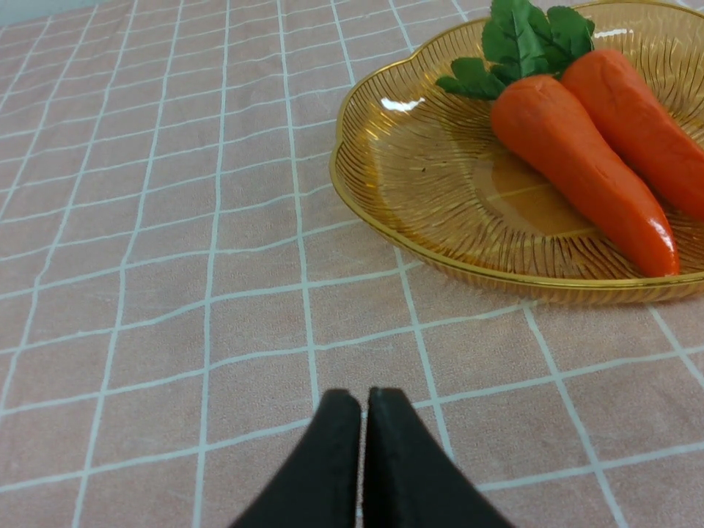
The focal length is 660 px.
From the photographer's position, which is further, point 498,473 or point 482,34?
point 482,34

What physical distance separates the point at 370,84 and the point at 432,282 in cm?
14.0

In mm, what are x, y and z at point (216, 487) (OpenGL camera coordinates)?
(-51, -85, -251)

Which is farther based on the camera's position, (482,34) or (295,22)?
(295,22)

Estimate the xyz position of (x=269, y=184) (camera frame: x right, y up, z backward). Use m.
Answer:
(-0.049, 0.047, -0.394)

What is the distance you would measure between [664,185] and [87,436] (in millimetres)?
277

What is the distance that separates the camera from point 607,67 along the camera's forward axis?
1.118 feet

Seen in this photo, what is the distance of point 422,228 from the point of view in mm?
334

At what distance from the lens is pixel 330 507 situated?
0.254 ft

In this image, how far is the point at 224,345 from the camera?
30.4 cm

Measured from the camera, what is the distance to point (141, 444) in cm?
27.2

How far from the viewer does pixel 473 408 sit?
257mm

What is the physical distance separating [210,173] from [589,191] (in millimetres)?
227

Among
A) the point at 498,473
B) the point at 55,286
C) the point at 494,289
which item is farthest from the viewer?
the point at 55,286

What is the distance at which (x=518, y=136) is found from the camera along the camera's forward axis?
34.2cm

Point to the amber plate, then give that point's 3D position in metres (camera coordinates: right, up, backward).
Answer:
(418, 191), at (0.036, 0.040, -0.360)

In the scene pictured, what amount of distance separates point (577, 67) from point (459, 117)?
76 mm

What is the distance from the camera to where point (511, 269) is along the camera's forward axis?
0.305 metres
